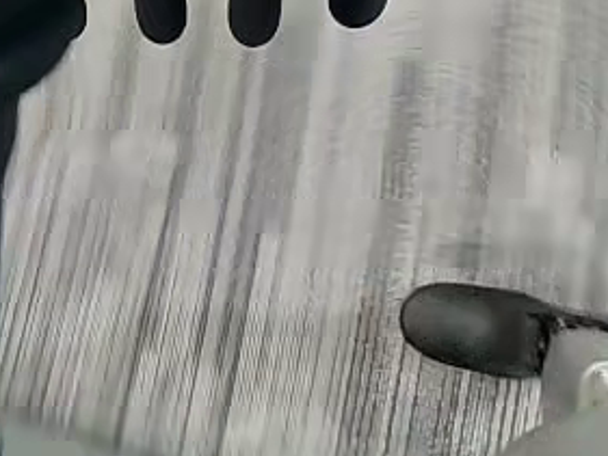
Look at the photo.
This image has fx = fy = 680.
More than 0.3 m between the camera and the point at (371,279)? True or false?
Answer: True
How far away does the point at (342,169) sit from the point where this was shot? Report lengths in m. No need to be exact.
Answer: 0.63 m
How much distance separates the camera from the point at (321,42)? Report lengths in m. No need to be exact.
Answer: 0.64 m
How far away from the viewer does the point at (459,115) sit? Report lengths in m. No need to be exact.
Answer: 0.62 m
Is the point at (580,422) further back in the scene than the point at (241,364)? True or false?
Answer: False
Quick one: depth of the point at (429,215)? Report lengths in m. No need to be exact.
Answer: 0.62 m
